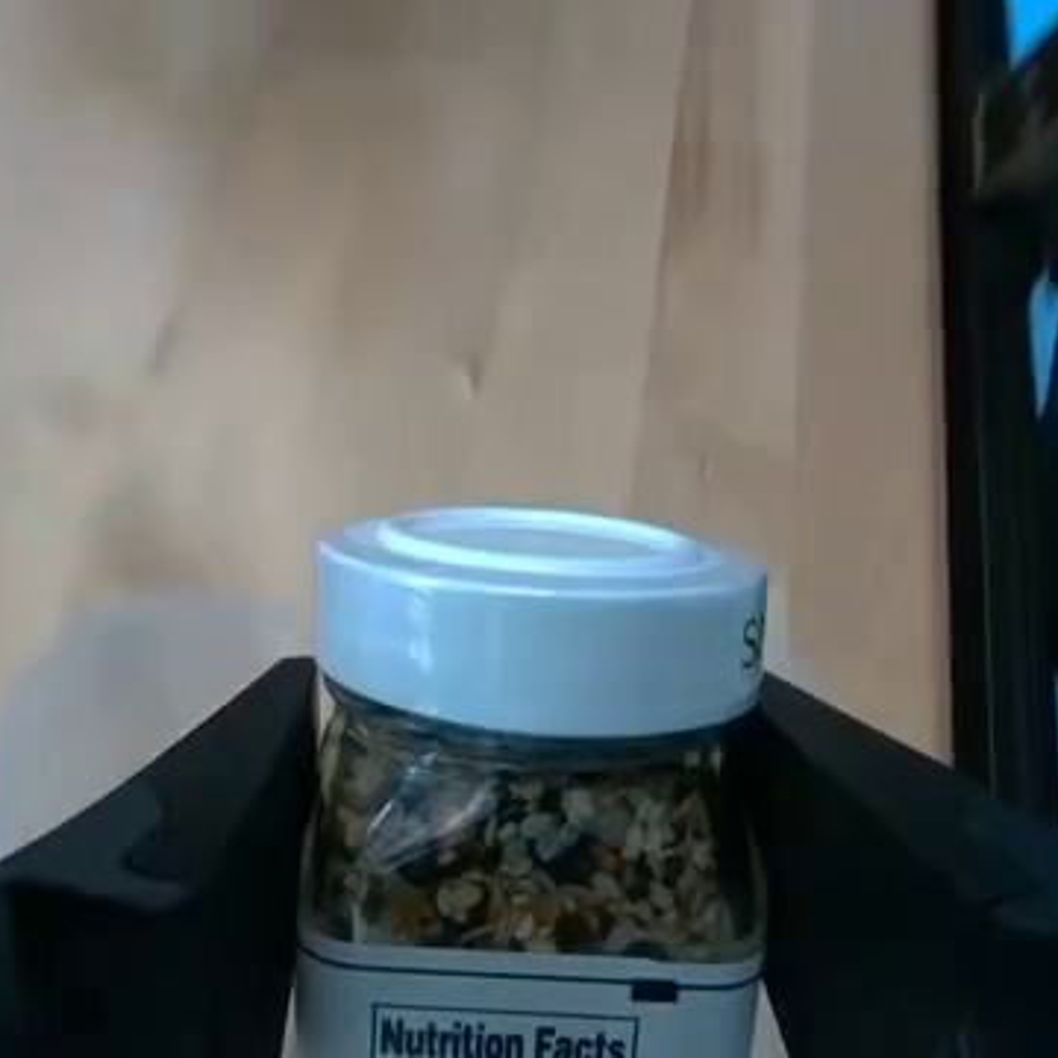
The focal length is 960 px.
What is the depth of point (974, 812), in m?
0.07
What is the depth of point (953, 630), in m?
0.26
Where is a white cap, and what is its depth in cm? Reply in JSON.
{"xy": [530, 621], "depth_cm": 7.4}
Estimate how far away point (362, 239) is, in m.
0.29
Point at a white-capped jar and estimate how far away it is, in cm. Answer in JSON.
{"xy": [530, 924], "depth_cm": 7.4}
